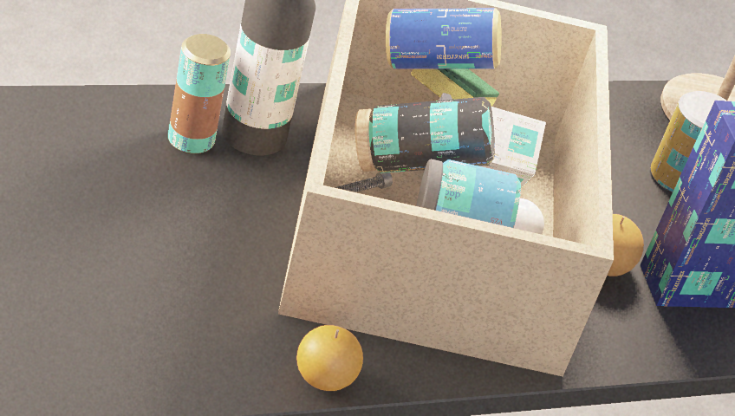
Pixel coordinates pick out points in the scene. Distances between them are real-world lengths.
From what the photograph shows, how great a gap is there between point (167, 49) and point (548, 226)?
1.457 m

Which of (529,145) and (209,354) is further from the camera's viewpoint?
(529,145)

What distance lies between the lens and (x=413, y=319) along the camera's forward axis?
5.017 ft

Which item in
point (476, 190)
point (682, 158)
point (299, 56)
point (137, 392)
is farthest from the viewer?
point (682, 158)

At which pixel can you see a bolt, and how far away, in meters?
[369, 183], 1.699 meters

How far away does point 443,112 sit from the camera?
1.609 metres

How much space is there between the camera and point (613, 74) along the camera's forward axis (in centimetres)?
326.7

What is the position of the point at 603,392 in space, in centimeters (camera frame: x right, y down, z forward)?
(24.4, 19.0, 156.7)

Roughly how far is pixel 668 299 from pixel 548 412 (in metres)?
0.870

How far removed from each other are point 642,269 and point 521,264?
290mm

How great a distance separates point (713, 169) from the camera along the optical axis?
1.552m

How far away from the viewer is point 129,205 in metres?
1.617

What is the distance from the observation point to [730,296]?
1678mm

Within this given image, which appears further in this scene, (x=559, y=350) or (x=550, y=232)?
(x=550, y=232)

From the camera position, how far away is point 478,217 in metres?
1.532

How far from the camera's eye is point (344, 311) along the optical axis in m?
1.532

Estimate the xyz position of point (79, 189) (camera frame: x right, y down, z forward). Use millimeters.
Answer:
(-308, -20, 1620)

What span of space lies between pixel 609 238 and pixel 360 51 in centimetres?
45.7
